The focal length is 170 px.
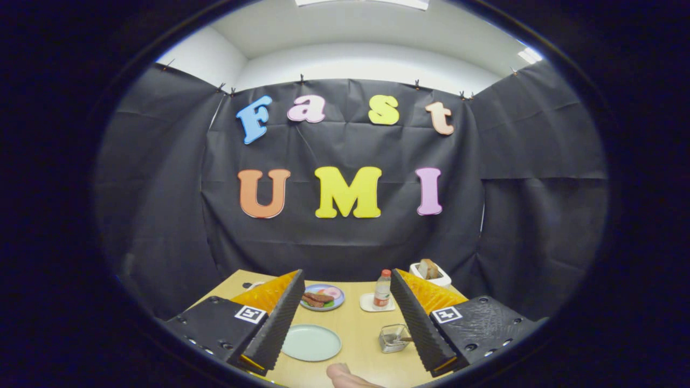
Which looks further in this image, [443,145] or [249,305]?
[443,145]

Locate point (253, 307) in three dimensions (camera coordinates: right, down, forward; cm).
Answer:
(-5.7, 7.4, 6.9)

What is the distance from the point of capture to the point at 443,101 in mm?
892

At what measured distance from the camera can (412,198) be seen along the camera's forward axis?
35.12 inches

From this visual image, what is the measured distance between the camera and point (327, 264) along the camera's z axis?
87.7 cm

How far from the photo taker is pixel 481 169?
2.809 ft

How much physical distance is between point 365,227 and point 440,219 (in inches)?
17.26

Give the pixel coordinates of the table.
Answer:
(356, 350)

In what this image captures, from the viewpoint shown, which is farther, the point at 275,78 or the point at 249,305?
the point at 275,78

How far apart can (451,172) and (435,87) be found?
770mm

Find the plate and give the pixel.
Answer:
(311, 343)

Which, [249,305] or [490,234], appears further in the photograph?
[490,234]

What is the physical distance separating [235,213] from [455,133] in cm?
145.3

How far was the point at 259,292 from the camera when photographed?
0.089 meters

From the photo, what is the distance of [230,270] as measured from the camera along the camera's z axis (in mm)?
848

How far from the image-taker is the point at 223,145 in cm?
82.4

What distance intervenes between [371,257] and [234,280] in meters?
0.762

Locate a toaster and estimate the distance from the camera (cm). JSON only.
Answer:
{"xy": [441, 279], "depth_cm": 48.1}

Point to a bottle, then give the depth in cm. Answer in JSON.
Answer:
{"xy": [383, 288], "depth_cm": 51.1}

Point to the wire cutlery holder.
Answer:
(394, 338)

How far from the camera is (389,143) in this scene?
903 mm

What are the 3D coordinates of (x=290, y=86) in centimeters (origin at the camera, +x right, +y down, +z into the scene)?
(-38.9, -82.8, 85.0)
